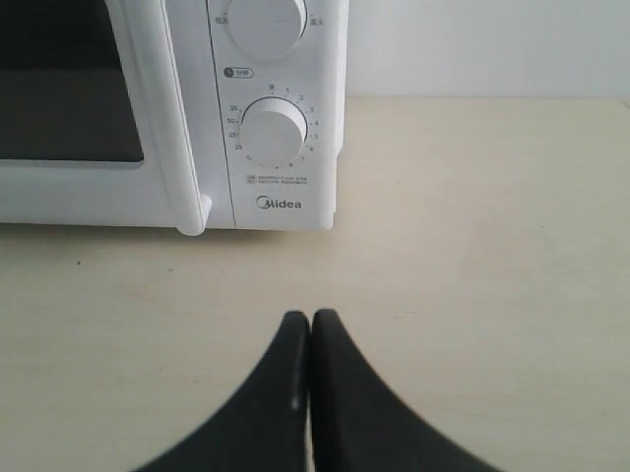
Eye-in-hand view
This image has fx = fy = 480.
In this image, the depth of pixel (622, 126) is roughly 603 mm.
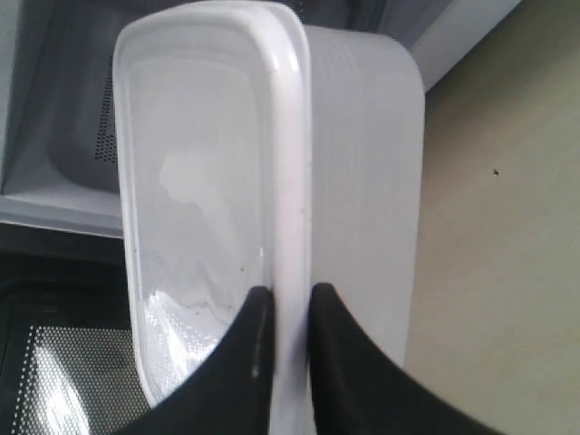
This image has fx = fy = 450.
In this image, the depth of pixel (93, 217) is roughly 311 mm.
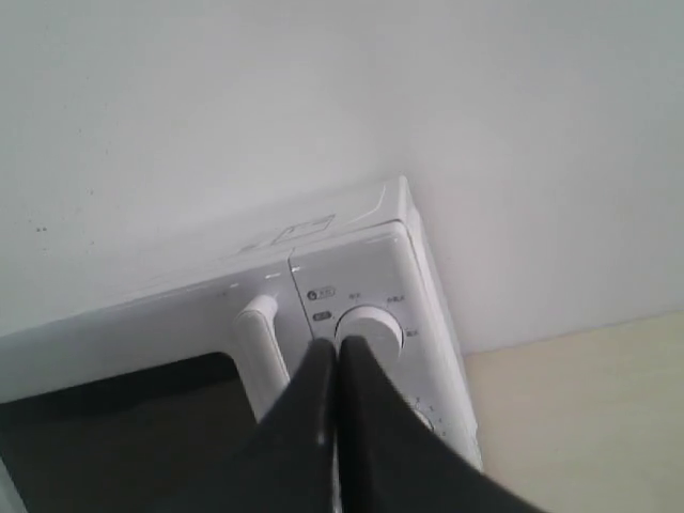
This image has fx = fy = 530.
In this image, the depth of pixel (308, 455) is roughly 71 mm.
